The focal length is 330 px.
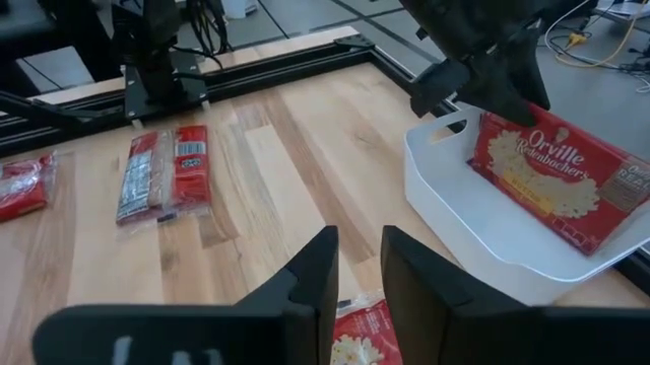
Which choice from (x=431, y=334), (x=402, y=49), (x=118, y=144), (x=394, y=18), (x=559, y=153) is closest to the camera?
(x=431, y=334)

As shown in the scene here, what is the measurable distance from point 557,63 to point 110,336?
2.881 meters

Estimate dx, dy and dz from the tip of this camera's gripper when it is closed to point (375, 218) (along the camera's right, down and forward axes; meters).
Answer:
(0.039, 0.020, 0.253)

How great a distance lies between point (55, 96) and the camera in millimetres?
551

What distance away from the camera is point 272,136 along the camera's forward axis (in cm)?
47.2

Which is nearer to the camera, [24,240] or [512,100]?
[512,100]

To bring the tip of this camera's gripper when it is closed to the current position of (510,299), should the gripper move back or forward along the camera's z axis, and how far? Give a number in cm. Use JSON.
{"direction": "back", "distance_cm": 4.9}

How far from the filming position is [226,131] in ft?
1.589

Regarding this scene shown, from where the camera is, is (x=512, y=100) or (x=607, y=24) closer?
(x=512, y=100)

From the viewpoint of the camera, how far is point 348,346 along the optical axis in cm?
26.5

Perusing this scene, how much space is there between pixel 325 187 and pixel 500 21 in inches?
9.38

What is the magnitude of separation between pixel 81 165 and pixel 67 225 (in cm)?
10.8

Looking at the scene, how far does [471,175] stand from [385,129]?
13.8 centimetres

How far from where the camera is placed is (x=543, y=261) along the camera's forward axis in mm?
307

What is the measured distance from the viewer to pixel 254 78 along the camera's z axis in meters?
0.557

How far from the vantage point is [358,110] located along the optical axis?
50.7cm

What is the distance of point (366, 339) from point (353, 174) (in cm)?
20.0

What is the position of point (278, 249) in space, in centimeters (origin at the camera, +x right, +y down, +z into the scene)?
(-5.3, 6.9, 34.0)

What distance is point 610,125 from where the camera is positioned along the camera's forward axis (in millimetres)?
1781

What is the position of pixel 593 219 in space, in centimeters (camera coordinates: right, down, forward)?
(23.5, 3.2, 29.1)

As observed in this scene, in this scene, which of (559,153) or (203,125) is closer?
(559,153)

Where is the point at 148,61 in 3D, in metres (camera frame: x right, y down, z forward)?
(-0.257, -0.174, 0.464)

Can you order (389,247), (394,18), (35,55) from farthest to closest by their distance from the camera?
(394,18), (35,55), (389,247)

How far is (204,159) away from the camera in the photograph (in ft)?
1.400

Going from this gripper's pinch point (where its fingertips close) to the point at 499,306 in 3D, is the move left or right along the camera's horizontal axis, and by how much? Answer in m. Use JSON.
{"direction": "right", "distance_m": 0.020}

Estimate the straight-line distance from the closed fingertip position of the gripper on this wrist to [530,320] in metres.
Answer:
0.070

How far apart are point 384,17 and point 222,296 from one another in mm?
3162
